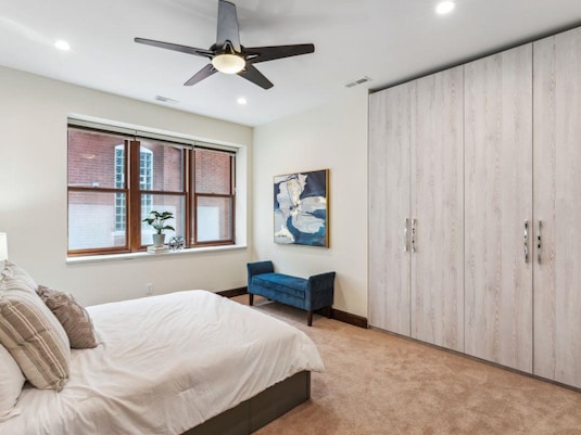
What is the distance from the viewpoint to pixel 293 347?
210 centimetres

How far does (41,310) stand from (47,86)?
293 cm

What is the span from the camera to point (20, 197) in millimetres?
3104

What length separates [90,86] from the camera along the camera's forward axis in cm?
348

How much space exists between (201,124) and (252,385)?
3.85 meters

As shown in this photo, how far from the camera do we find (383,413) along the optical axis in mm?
2140

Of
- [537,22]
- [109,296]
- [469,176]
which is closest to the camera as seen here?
[537,22]

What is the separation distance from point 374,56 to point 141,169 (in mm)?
3293

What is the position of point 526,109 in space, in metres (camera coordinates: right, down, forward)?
(1.94, -0.90, 2.66)

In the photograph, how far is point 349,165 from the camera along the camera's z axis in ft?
12.9

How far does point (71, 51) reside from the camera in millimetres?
2718

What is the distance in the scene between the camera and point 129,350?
1.78 meters

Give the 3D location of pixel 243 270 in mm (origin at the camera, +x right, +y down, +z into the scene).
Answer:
(-788, 888, 5180)

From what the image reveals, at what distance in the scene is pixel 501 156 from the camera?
2.79m

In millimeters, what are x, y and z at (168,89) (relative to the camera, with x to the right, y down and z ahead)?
(-1434, -1509, 3586)

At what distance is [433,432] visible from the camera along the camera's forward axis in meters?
1.97

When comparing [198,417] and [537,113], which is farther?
[537,113]

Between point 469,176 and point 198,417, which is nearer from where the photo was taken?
point 198,417

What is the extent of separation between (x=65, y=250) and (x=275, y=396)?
2930 mm

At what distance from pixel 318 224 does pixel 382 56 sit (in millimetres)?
2094

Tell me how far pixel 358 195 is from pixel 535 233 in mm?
1721

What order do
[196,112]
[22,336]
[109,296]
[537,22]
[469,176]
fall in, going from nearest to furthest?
1. [22,336]
2. [537,22]
3. [469,176]
4. [109,296]
5. [196,112]

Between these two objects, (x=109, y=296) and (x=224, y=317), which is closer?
(x=224, y=317)
